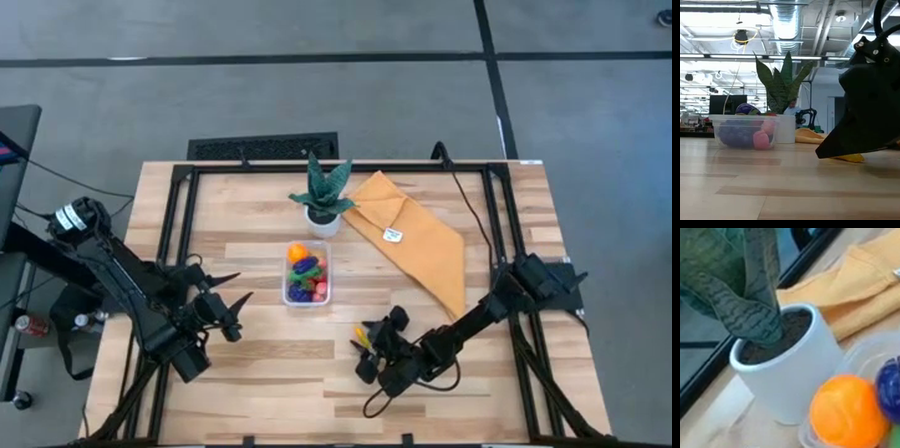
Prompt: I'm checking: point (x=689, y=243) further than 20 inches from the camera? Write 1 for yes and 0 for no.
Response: 0

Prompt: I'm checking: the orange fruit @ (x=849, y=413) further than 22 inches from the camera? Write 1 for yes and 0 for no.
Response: 0

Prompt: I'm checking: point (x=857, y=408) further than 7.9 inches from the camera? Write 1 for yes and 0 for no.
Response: 1

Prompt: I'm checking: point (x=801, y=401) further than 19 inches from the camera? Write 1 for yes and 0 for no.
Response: 0

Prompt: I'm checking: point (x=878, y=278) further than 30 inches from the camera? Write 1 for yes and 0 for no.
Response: 0

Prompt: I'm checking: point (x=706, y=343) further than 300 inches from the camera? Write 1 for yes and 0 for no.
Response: 0

